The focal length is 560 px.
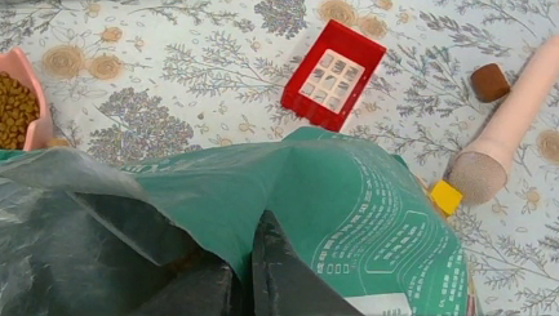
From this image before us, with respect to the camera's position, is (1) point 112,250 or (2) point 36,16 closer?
(1) point 112,250

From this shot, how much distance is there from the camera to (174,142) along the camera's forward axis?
1.680ft

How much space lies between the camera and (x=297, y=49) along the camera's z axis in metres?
0.58

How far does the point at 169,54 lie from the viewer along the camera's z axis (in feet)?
1.81

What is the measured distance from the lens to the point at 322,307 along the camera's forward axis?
3.31 inches

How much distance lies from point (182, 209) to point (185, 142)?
399 mm

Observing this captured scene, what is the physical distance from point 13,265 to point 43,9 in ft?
1.43

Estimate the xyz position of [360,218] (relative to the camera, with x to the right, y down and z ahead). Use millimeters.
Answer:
(27, 20, 191)

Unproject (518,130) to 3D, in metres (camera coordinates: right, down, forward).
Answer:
(0.223, -0.026, 0.532)

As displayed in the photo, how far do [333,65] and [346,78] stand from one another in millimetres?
19

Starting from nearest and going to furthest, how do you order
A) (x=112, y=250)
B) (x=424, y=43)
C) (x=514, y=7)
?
(x=112, y=250) → (x=424, y=43) → (x=514, y=7)

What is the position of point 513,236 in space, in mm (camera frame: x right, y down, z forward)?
(215, 73, 525)

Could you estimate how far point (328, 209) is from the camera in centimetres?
18.7

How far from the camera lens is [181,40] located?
56.0cm

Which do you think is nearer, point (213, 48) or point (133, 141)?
point (133, 141)

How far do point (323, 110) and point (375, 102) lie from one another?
0.07 m

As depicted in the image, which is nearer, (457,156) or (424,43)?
(457,156)

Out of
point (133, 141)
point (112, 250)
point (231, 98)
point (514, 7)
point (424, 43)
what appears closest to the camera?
point (112, 250)

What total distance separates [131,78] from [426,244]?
1.320 feet

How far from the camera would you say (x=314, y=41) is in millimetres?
585

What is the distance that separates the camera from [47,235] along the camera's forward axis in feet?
0.62

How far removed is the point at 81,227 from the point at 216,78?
14.69 inches

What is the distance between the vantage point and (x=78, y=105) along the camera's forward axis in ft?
1.68
